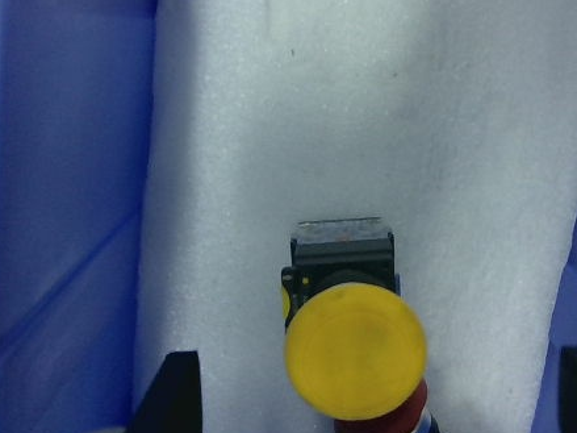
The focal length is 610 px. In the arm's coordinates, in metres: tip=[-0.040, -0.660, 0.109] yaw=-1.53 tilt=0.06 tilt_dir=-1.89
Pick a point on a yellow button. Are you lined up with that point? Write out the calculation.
Yellow button: at (355, 349)
Spot straight below the gripper: (374, 363)
Error right in the image ≈ -0.005 m
Error up in the image ≈ 0.004 m
Image right, in the arm's axes = (cos(yaw), sin(yaw)) = (cos(-1.53), sin(-1.53)) = (0.041, -0.999)
Image up, in the arm's axes = (-sin(yaw), cos(yaw)) = (0.999, 0.041)
Move = error right * image right + error up * image up = -0.005 * (0.041, -0.999) + 0.004 * (0.999, 0.041) = (0.004, 0.005) m
Target = tip + move = (-0.040, -0.660) + (0.004, 0.005) = (-0.036, -0.655) m
Distance to move = sqrt(0.004^2 + 0.005^2) = 0.006 m
Lined up (within 0.02 m)? 0.006 < 0.02, so yes
